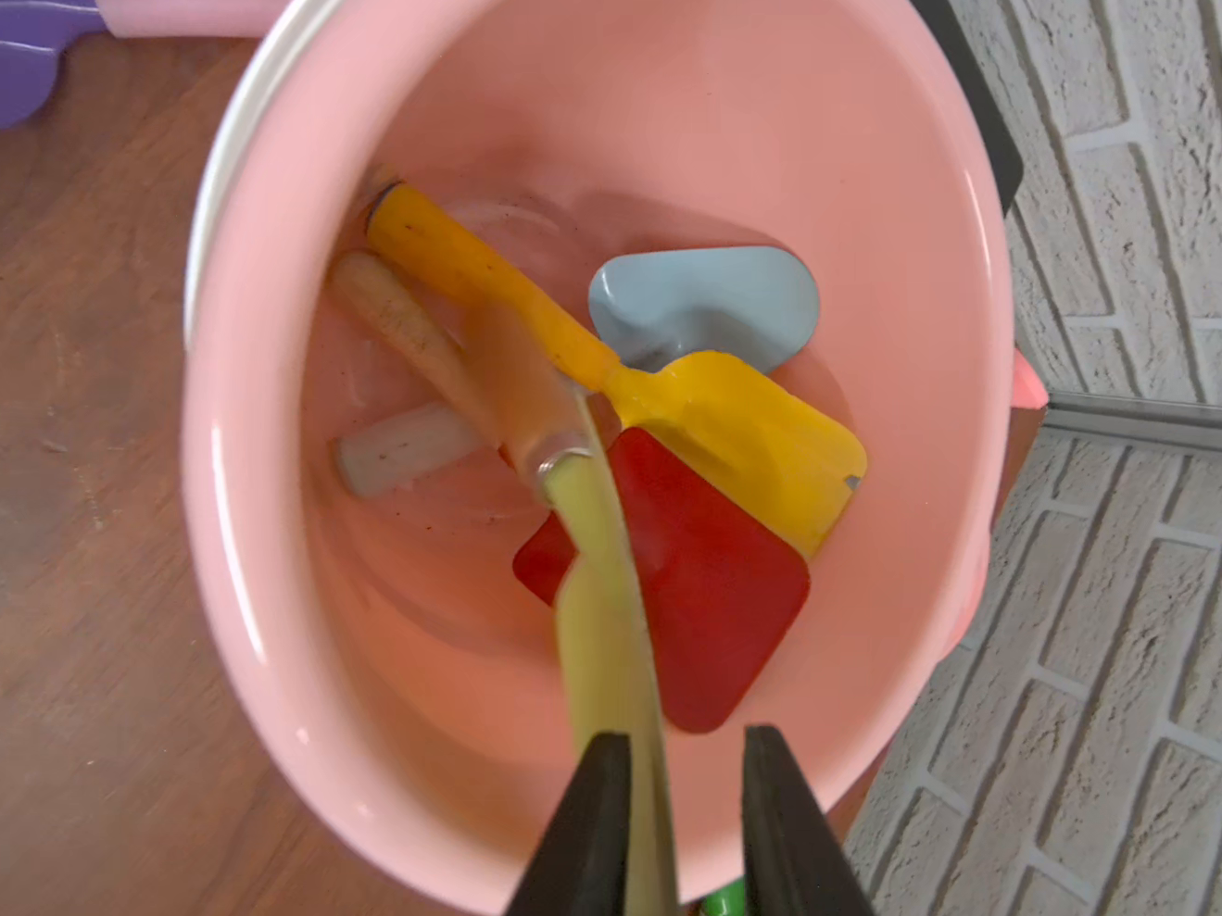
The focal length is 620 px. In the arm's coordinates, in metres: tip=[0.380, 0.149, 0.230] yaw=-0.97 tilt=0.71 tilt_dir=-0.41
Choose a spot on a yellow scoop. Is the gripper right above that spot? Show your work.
Yellow scoop: at (780, 458)
Spot straight below the gripper: (399, 488)
Offset right in the picture ≈ 0.109 m
Offset up in the picture ≈ 0.019 m
Picture right, in the arm's axes = (cos(yaw), sin(yaw)) = (cos(-0.97), sin(-0.97)) = (0.565, -0.825)
Picture up, in the arm's axes = (-sin(yaw), cos(yaw)) = (0.825, 0.565)
Move = offset right * picture right + offset up * picture up = 0.109 * (0.565, -0.825) + 0.019 * (0.825, 0.565) = (0.077, -0.079) m
Goal = tip + move = (0.380, 0.149) + (0.077, -0.079) = (0.457, 0.070) m
Length of the move = sqrt(0.077^2 + (-0.079)^2) = 0.110 m
Lined up (within 0.02 m)? 0.110 >= 0.02, so no
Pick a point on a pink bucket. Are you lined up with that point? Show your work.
Pink bucket: at (613, 123)
Spot straight below the gripper: (399, 488)
Offset right in the picture ≈ 0.052 m
Offset up in the picture ≈ 0.128 m
Picture right, in the arm's axes = (cos(yaw), sin(yaw)) = (cos(-0.97), sin(-0.97)) = (0.565, -0.825)
Picture up, in the arm's axes = (-sin(yaw), cos(yaw)) = (0.825, 0.565)
Move = offset right * picture right + offset up * picture up = 0.052 * (0.565, -0.825) + 0.128 * (0.825, 0.565) = (0.135, 0.029) m
Goal = tip + move = (0.380, 0.149) + (0.135, 0.029) = (0.515, 0.178) m
Length of the move = sqrt(0.135^2 + 0.029^2) = 0.138 m
Lined up (within 0.02 m)? 0.138 >= 0.02, so no
